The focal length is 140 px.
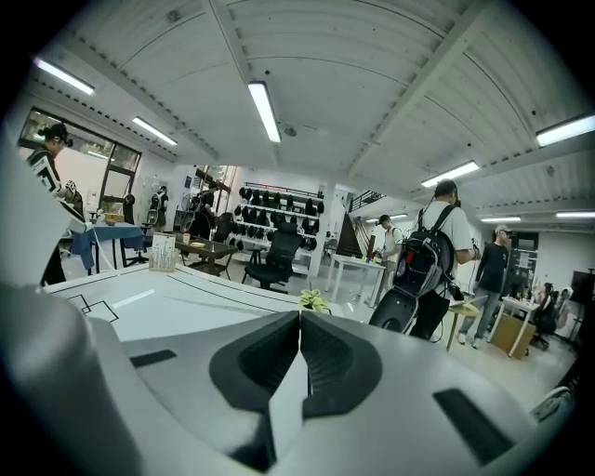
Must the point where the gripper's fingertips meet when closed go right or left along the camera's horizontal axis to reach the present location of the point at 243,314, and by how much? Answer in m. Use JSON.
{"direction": "left", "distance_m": 0.144}

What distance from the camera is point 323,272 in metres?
3.97

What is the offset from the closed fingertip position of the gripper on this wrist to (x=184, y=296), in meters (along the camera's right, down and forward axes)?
(-0.328, 0.103, 0.218)

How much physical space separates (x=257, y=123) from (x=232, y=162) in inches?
80.95

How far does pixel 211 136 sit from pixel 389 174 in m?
4.39

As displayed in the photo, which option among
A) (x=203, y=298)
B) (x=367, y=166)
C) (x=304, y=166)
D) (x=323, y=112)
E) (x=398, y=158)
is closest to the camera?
(x=203, y=298)

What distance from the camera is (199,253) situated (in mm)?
1355

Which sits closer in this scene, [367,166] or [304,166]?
[367,166]

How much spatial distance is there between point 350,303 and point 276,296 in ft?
7.50

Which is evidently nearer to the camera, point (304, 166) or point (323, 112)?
point (323, 112)

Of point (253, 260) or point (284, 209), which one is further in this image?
point (284, 209)

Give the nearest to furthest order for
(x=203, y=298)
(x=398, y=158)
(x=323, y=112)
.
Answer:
1. (x=203, y=298)
2. (x=323, y=112)
3. (x=398, y=158)

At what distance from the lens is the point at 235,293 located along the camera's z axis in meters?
0.43

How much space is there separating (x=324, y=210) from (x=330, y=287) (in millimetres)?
1927

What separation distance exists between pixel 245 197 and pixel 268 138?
1.39 meters

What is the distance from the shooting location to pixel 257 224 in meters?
3.16

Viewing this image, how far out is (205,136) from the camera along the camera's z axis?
8.216 feet

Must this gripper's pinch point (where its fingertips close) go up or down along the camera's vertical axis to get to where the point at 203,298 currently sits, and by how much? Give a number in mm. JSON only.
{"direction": "down", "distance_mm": 112}

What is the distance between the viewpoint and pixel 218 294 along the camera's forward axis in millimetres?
395

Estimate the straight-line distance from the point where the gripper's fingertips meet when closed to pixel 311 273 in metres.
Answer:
3.55

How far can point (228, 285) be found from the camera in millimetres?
467

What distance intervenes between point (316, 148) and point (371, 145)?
3.931 ft

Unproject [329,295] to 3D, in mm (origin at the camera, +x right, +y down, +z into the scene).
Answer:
(565, 1022, 2583)

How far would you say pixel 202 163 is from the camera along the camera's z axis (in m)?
3.51

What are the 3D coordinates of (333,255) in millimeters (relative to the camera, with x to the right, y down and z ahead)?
(650, 258, 2713)

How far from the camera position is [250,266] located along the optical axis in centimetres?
193.8

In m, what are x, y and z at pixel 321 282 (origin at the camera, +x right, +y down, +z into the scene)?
(0.495, 0.946, 3.229)
